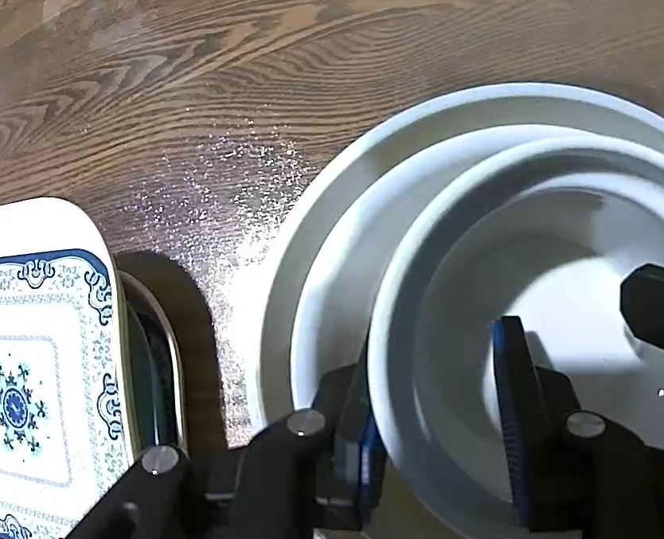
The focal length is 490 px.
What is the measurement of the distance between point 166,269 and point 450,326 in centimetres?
12.5

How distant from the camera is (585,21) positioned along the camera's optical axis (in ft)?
0.58

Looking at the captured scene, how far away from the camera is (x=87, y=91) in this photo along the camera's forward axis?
0.23 metres

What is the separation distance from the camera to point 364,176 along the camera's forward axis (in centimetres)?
11.9

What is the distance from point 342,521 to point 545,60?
0.19 meters

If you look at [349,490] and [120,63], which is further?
[120,63]

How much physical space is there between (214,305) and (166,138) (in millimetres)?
81

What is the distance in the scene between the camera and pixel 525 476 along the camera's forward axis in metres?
0.07

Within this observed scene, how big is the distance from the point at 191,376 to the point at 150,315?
2.9 centimetres

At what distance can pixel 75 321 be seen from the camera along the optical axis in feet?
0.54

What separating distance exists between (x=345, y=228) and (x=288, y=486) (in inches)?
2.35

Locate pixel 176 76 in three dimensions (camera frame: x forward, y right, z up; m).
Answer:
(0.217, -0.080, 0.089)

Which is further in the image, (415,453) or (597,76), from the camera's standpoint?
(597,76)

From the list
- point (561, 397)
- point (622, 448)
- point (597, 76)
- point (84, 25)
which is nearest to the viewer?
point (622, 448)

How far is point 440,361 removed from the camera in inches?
4.26

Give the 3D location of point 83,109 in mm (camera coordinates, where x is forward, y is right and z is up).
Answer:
(227, -137, 77)

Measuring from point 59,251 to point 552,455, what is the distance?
6.98 inches

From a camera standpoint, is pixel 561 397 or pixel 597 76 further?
pixel 597 76

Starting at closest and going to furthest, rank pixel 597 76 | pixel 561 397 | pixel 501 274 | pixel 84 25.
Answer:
pixel 561 397 < pixel 501 274 < pixel 597 76 < pixel 84 25

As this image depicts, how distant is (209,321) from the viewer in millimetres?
182

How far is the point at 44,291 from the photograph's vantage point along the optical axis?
16.9 centimetres

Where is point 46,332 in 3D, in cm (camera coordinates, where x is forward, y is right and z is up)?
(16.6, -11.3, -2.7)

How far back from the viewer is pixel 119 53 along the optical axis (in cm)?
23.2
